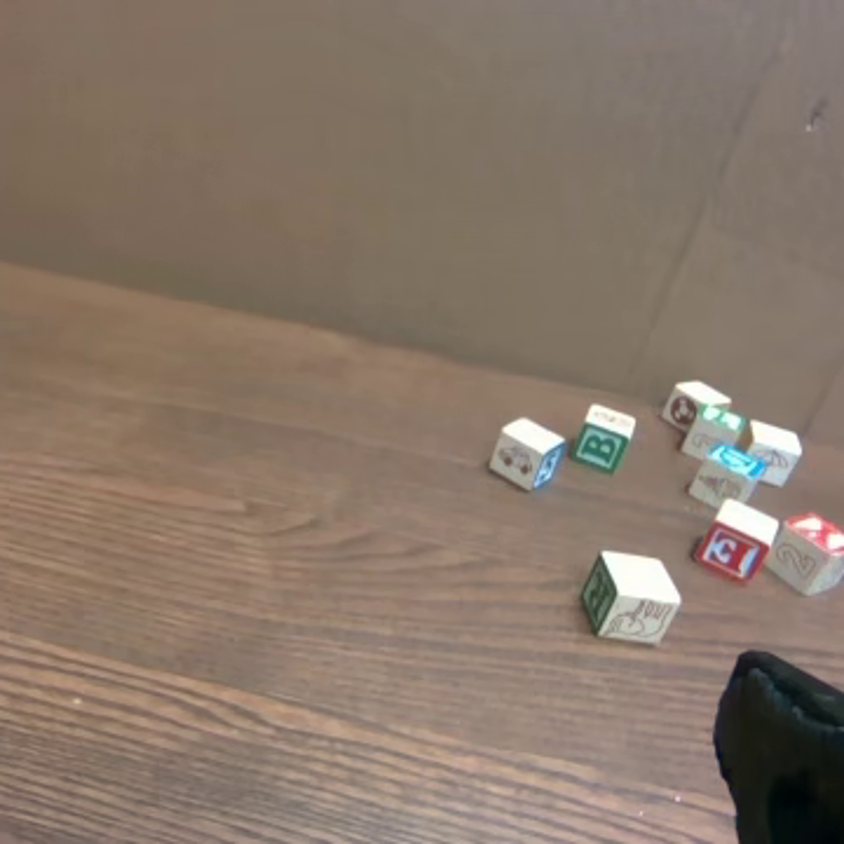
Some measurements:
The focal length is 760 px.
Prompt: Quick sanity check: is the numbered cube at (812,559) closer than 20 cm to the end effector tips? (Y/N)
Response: N

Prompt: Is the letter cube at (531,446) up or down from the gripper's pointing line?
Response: down

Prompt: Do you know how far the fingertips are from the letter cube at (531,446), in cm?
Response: 37.5

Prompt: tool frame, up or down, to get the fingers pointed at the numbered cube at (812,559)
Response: down

